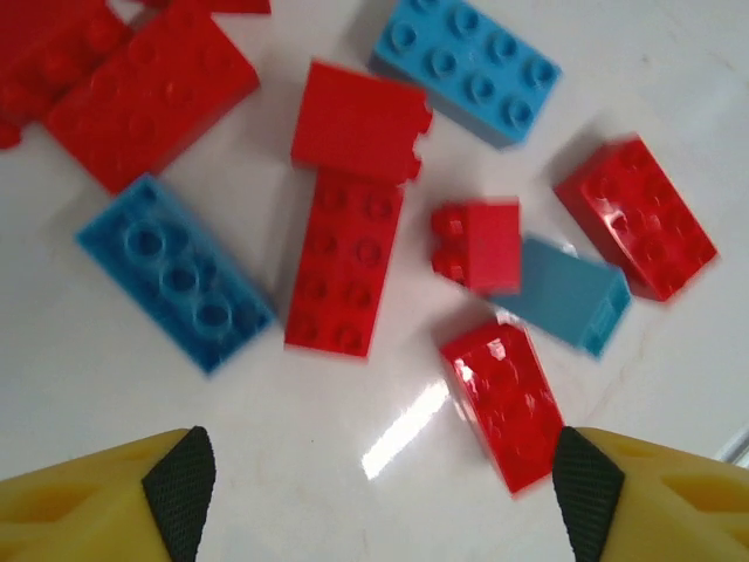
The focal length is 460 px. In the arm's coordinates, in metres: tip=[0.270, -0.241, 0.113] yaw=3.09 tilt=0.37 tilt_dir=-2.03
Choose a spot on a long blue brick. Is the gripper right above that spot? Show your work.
Long blue brick: pixel (149, 242)
Where the gripper would land: (350, 355)
Gap right in the image ~ -0.067 m
Gap up in the image ~ 0.042 m
Image right, in the arm's axes = (cos(yaw), sin(yaw)) = (cos(3.09), sin(3.09)) = (-0.999, 0.052)
Image up, in the arm's axes = (-sin(yaw), cos(yaw)) = (-0.052, -0.999)
Move = gap right * image right + gap up * image up = -0.067 * (-0.999, 0.052) + 0.042 * (-0.052, -0.999) = (0.065, -0.045) m
Goal = tip + move = (0.270, -0.241) + (0.065, -0.045) = (0.335, -0.286) m
Length of the move = sqrt(0.065**2 + (-0.045)**2) = 0.079 m
Lined up (within 0.02 m)? 0.079 >= 0.02, so no
